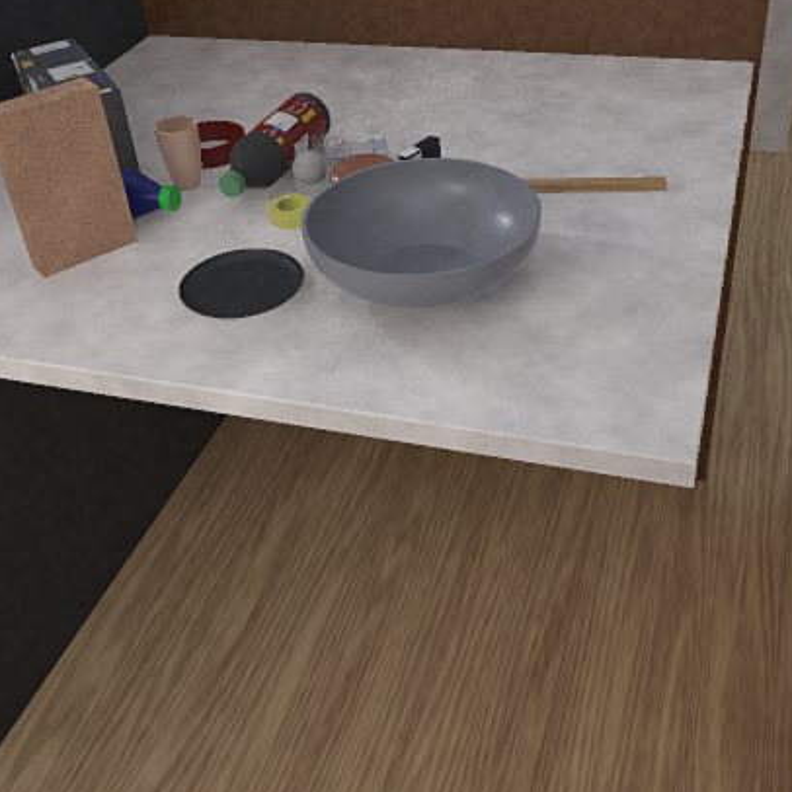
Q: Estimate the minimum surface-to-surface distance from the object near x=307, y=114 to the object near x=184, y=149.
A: approx. 4 centimeters
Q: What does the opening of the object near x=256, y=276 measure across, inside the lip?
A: approx. 13 centimeters
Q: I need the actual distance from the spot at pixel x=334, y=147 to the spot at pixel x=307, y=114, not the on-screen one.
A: approx. 6 centimeters
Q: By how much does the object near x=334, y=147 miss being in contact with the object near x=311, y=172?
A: approx. 3 centimeters
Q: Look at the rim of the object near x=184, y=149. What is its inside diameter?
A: approx. 5 centimeters
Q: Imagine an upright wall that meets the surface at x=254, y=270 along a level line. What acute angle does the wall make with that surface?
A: approx. 90°
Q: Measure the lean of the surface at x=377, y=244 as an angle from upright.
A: approx. 61°
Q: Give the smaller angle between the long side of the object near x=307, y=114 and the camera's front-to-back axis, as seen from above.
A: approx. 27°
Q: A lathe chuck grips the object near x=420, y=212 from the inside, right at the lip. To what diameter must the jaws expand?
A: approx. 24 centimeters
